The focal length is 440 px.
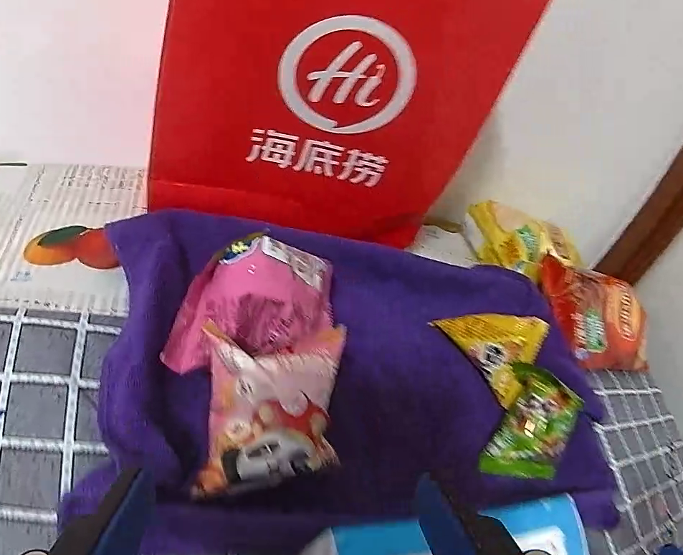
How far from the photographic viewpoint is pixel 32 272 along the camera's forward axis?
0.252 metres

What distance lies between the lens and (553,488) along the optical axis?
0.900 ft

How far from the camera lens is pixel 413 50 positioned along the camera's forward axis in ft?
0.820

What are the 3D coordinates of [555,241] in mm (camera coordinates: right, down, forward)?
(246, -50, 467)

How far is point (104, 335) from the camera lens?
9.29 inches

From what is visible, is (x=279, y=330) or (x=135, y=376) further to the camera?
(x=279, y=330)

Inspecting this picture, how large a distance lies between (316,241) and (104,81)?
9.12 inches

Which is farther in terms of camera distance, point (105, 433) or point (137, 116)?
point (137, 116)

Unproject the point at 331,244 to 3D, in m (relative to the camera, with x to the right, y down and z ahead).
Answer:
(-0.007, -0.025, 0.325)

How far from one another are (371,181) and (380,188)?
1.0cm

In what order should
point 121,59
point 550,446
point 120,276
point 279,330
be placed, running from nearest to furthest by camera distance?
point 279,330 → point 550,446 → point 120,276 → point 121,59

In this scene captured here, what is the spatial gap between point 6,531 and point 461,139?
14.65 inches

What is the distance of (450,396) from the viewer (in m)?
0.304

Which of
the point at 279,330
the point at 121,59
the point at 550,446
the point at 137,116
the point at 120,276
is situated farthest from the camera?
the point at 137,116

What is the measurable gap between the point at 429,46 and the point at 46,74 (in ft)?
0.993

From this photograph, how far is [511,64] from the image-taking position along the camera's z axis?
26.6cm

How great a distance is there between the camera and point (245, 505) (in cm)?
19.1

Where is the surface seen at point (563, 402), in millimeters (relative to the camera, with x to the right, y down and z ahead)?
(145, 73, 249)

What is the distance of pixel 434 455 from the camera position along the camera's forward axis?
0.261 meters

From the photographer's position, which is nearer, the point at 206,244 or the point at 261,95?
the point at 261,95

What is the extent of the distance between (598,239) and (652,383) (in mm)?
258

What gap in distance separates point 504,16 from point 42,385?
358 millimetres

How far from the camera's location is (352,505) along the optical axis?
0.215 metres
